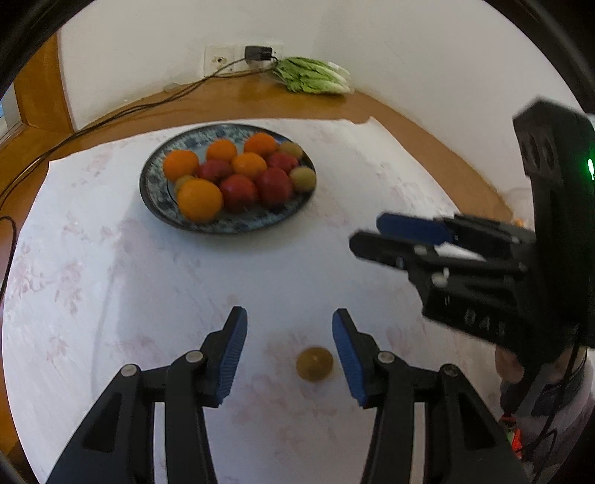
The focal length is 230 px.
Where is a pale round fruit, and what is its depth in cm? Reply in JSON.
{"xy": [302, 177], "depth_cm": 19.5}
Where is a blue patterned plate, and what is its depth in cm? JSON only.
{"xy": [156, 188], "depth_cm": 18.2}
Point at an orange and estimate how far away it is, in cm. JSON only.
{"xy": [199, 197], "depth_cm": 15.7}
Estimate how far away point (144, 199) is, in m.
0.16
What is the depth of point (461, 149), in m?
0.47
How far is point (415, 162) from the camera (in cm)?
32.2
